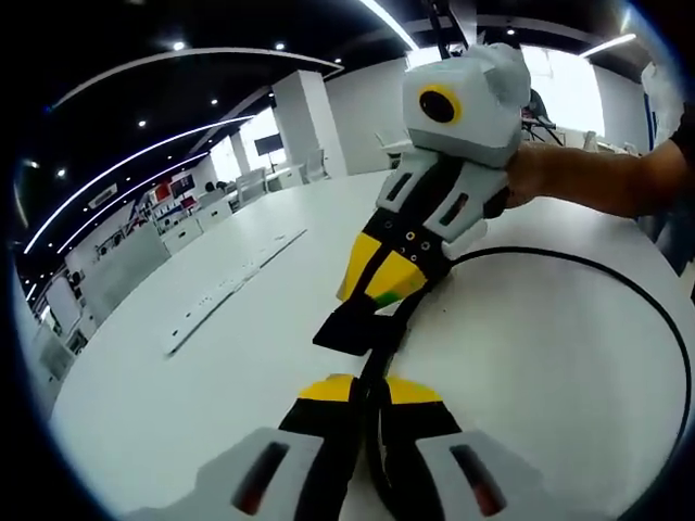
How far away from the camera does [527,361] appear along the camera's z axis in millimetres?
106

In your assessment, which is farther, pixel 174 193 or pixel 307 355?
pixel 174 193

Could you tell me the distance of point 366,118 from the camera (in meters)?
4.193

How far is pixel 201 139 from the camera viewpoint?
4.589 meters

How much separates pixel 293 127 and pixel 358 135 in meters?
1.520

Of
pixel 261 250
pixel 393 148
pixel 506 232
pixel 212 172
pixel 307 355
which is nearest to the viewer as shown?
pixel 307 355

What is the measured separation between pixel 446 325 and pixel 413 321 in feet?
0.083

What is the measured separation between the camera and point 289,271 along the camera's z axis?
275mm

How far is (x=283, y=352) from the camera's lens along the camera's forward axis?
6.50 inches

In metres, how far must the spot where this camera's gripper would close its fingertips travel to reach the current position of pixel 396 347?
0.033

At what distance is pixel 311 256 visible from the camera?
29.5cm

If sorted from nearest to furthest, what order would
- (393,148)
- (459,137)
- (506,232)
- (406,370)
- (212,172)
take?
(459,137) → (406,370) → (506,232) → (393,148) → (212,172)

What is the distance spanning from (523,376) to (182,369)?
29.0cm

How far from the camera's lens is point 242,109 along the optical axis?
13.305ft

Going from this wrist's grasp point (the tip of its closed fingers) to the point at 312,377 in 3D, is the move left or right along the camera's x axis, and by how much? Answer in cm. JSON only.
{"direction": "left", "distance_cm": 3.3}

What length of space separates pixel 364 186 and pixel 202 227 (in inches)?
77.41

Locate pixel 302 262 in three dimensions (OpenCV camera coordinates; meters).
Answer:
(-0.080, -0.007, 0.289)

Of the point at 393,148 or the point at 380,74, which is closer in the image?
the point at 393,148

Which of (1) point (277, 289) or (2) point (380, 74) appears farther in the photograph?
(2) point (380, 74)

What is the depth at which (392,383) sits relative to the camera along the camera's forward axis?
9.3 cm

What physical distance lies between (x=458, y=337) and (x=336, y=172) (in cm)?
451.9

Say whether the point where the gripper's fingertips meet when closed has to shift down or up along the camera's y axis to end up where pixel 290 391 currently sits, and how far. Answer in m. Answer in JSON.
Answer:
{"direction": "down", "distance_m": 0.034}

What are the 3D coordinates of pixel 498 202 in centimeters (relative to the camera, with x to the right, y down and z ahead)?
(8.7, -4.2, 12.5)

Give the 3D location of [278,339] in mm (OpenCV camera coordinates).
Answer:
(-73, 62, 179)

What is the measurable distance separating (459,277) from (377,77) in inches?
204.27

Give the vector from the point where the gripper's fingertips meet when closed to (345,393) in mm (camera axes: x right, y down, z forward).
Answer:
(-5, 3, -39)

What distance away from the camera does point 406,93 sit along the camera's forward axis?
0.107 meters
